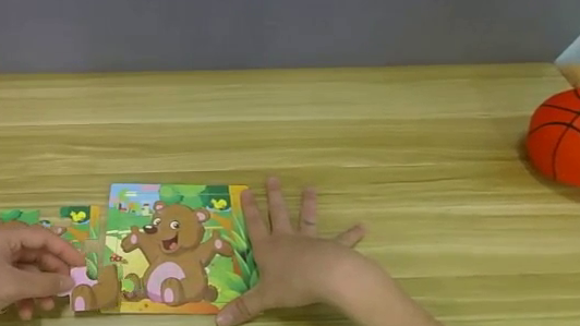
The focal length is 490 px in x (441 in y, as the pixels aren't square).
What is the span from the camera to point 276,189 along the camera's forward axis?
538 millimetres

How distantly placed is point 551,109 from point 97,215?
47.9 cm

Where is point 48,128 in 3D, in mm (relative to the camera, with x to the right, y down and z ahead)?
(-277, -42, 529)

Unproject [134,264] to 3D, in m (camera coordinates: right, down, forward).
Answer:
(-0.145, 0.109, 0.456)

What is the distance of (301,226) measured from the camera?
0.492 m

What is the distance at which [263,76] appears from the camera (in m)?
0.645

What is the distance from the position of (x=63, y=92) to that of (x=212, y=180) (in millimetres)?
232

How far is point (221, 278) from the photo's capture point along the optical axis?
18.39 inches

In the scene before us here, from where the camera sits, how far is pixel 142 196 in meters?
0.501

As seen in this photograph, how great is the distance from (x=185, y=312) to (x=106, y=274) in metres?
0.080

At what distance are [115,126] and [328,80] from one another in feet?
0.935

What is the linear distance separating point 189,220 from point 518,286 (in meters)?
0.313

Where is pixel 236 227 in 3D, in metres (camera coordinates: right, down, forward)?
(-0.054, 0.072, 0.506)

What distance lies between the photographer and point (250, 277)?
477 millimetres

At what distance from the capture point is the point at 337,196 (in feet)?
1.818

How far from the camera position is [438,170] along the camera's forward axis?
60.8cm

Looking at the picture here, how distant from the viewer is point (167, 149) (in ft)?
1.776
